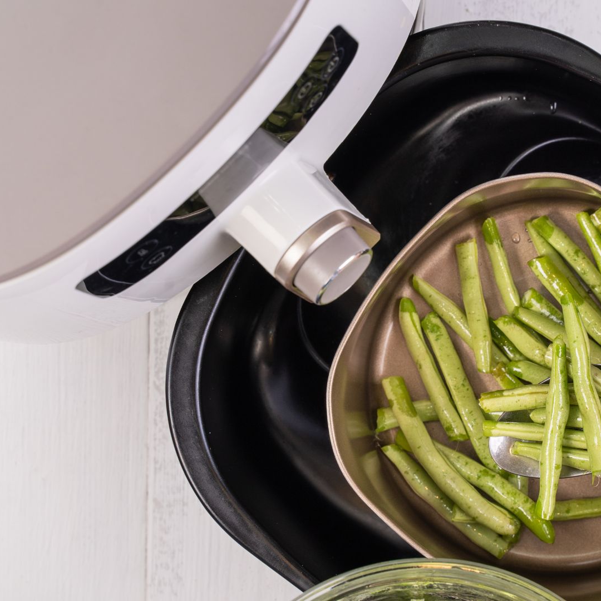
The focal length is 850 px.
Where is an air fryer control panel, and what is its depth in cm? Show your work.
Pixel: (230, 170)
Opposite edges: (106, 294), (356, 42)
Size in pixels = √((356 − 106)² + (294 − 42)²) = 355 px
Physical size ≈ 11.4 cm
Distance = focal length × physical size ÷ size in pixels = 850 × 11.4 ÷ 355 = 27.3 cm
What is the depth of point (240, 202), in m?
0.277
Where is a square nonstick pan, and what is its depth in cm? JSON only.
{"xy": [575, 542], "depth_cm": 39.8}
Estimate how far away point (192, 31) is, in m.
0.255
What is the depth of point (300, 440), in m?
0.412
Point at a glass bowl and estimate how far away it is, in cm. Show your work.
Pixel: (428, 584)
Opposite edges: (295, 599), (560, 597)
Size in pixels = √((560 − 295)² + (599 − 597)²) = 265 px
Physical size ≈ 10.3 cm
Distance = focal length × physical size ÷ size in pixels = 850 × 10.3 ÷ 265 = 33.0 cm
